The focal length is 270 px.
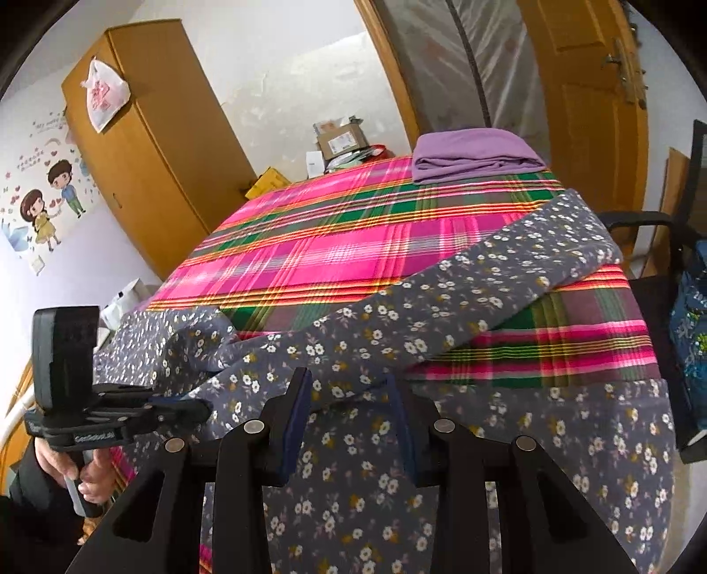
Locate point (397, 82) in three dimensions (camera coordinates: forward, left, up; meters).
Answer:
(0.955, -0.206, 1.028)

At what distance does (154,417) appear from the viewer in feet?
0.47

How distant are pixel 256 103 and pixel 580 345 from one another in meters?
1.68

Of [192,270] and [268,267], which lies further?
[192,270]

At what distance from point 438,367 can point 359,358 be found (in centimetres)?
5.4

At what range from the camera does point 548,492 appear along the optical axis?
1.79 inches

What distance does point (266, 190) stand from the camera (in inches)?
55.00

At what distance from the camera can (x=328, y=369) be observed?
0.18m

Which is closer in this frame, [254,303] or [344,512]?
[344,512]

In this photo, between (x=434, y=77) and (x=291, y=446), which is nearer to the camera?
(x=291, y=446)

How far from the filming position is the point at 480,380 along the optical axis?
6.19 inches

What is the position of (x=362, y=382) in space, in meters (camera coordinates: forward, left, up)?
(0.169, -0.006, -0.051)

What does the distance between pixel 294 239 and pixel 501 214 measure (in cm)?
28.8

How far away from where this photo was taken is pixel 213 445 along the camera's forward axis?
7.0cm

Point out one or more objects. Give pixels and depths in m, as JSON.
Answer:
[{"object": "folded purple cloth", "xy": [472, 154], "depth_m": 0.360}, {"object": "worktop", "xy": [309, 229], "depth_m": 0.406}, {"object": "wooden wardrobe", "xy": [154, 146], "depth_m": 0.847}]

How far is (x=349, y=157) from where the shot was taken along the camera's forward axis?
1.15 metres

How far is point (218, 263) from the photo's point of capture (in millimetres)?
456

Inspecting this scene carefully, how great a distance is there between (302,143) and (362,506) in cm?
156.8
